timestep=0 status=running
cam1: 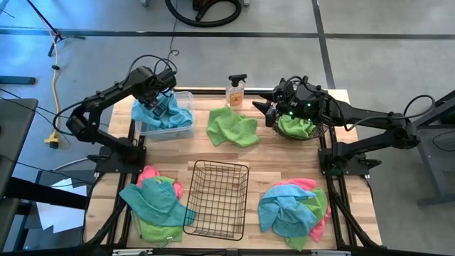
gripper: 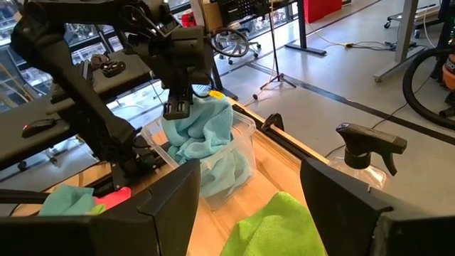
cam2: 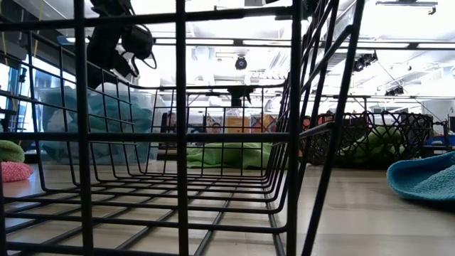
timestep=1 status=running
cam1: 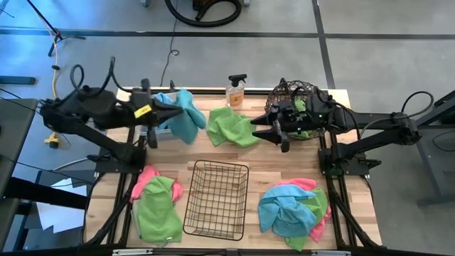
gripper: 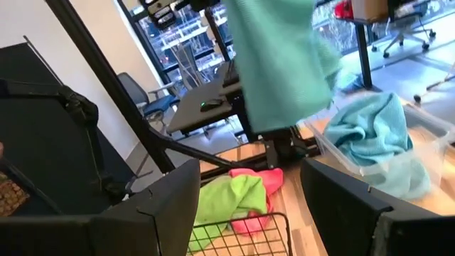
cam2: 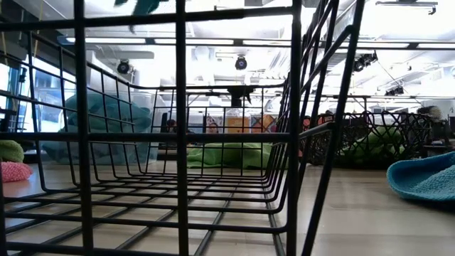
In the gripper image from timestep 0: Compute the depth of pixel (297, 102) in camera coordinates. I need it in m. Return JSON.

{"result_m": 2.37}

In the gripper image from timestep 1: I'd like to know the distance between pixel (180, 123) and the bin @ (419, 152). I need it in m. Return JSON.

{"result_m": 1.00}

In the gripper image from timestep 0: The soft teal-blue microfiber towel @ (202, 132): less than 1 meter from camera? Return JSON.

{"result": true}

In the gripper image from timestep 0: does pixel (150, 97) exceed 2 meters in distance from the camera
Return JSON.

{"result": true}

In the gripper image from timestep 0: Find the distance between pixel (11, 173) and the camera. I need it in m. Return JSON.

{"result_m": 2.59}

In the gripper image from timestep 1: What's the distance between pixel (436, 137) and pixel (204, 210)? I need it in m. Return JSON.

{"result_m": 0.52}

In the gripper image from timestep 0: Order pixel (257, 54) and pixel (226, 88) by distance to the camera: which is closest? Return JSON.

{"result": "pixel (226, 88)"}

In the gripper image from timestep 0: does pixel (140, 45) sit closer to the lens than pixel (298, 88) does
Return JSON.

{"result": true}

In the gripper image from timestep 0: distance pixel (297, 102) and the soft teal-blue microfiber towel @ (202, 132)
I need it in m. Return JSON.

{"result_m": 2.02}

